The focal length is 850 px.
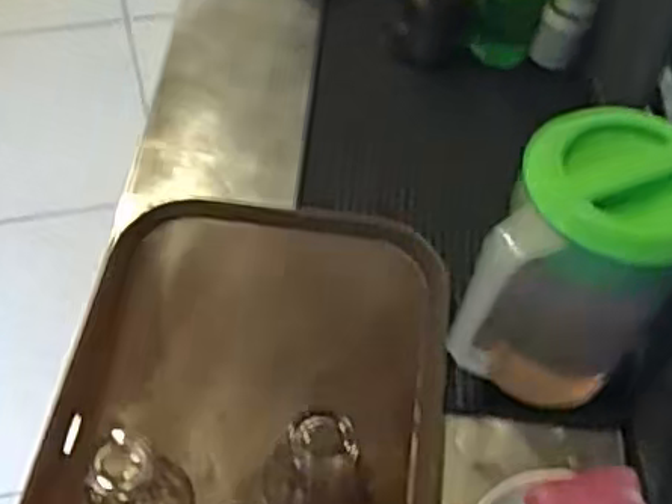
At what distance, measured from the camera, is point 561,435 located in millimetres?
713

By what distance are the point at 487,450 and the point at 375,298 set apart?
0.17 metres

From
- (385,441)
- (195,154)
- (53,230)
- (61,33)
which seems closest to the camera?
(385,441)

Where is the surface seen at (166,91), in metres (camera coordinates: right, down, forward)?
(-0.182, -0.173, 0.907)

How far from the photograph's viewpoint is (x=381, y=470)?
761 millimetres

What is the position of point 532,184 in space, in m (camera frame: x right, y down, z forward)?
(0.127, -0.043, 0.559)

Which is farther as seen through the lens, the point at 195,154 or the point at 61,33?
the point at 61,33

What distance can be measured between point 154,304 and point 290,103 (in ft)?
0.91

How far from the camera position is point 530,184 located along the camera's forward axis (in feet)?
1.83

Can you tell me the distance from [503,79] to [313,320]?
36.8cm

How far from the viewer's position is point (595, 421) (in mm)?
694

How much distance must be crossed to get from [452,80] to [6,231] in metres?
1.19

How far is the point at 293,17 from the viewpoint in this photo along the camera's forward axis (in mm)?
1029

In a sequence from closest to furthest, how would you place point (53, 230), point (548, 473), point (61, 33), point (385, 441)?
point (548, 473) → point (385, 441) → point (53, 230) → point (61, 33)

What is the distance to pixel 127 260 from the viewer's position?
0.82 metres

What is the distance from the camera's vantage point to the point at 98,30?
89.78 inches

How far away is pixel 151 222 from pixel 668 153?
0.47 metres

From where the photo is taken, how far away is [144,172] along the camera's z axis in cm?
85.2

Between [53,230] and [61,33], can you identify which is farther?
[61,33]

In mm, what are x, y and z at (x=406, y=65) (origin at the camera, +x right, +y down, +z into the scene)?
(80, -212, 975)

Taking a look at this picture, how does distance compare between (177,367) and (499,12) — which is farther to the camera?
(499,12)

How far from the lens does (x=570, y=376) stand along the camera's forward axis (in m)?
0.68

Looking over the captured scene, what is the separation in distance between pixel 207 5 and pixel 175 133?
275 millimetres
